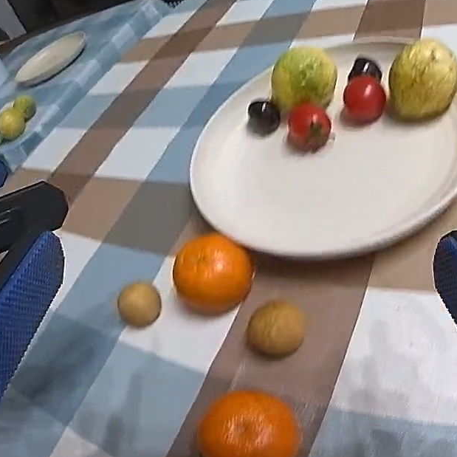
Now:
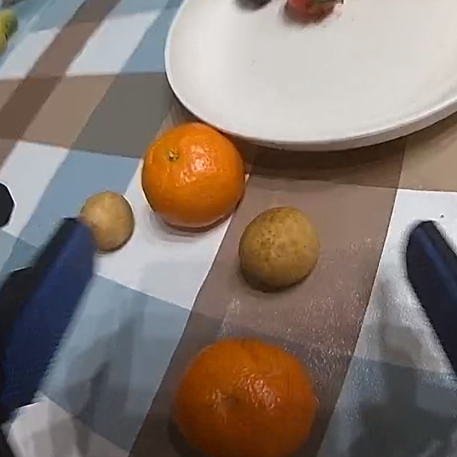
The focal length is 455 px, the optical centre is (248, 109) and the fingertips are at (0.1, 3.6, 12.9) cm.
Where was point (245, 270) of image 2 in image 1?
[251, 344]
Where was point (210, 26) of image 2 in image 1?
[227, 149]
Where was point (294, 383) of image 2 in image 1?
[286, 421]
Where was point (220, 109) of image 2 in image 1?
[234, 222]
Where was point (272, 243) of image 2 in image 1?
[272, 325]
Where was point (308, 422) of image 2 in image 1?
[294, 449]
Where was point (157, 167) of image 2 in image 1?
[187, 265]
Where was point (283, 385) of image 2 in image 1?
[278, 421]
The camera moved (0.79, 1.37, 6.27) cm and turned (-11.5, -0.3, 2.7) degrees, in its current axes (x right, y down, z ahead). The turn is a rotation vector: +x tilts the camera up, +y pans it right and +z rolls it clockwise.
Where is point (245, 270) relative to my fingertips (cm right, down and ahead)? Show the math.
In image 1: (251, 344)
Lens distortion: too large to triangulate
Depth by eye ≈ 15.6 cm
Right of the camera ≈ -0.1 cm
Down from the camera ≈ 5.8 cm
From the fingertips = (right, down, depth) - fingertips = (-0.1, 5.8, 15.6) - (0.1, 3.6, 12.9) = (-0.2, 2.2, 2.7) cm
Would closing now pinch that exact spot? no
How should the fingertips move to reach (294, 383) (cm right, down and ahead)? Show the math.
In image 1: (286, 421)
Lens distortion: too large to triangulate
Depth by eye ≈ 11.3 cm
Right of the camera ≈ 1.3 cm
Down from the camera ≈ 7.9 cm
From the fingertips = (right, down, depth) - fingertips = (1.3, 7.9, 11.3) - (0.1, 3.6, 12.9) = (1.2, 4.3, -1.6) cm
Would closing now pinch that exact spot? no
